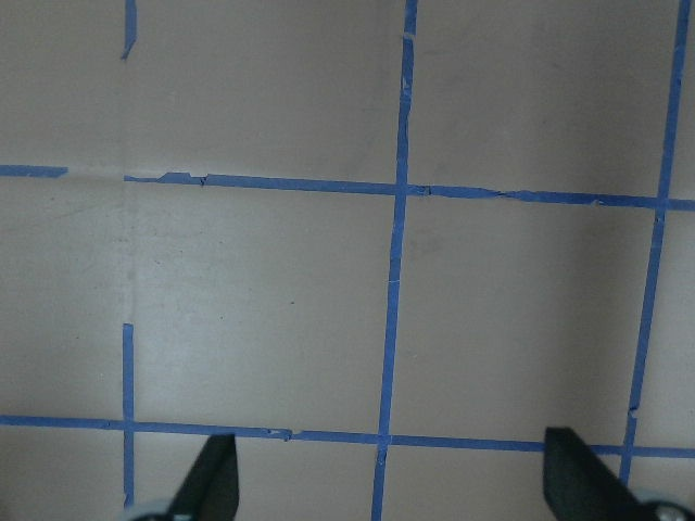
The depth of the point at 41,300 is 47.3 cm.
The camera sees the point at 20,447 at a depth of 49.4 cm.
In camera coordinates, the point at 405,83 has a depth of 44.6 cm.
